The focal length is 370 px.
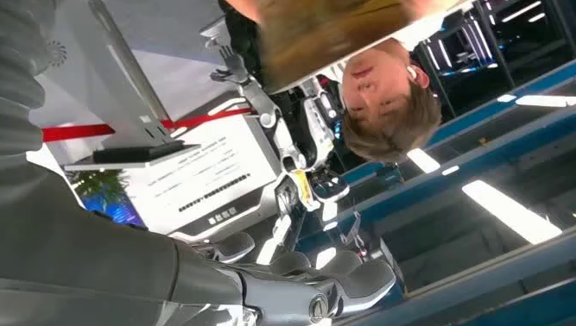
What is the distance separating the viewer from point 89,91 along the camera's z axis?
1.357 metres

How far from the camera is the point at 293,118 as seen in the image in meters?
2.060

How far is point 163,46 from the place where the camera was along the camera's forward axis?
3.138 meters

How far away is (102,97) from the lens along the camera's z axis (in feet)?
4.438

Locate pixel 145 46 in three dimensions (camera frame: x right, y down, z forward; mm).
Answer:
(-1135, -934, 2987)

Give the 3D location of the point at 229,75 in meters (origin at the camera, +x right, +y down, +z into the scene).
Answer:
(-0.304, -0.455, 1.945)

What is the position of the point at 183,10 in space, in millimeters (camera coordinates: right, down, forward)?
(-762, -1114, 2732)

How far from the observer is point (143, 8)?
8.091 ft

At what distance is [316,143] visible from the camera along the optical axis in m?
2.055

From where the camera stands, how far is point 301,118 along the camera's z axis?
2079mm

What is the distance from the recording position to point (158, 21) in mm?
2727

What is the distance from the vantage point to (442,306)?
2.211 meters
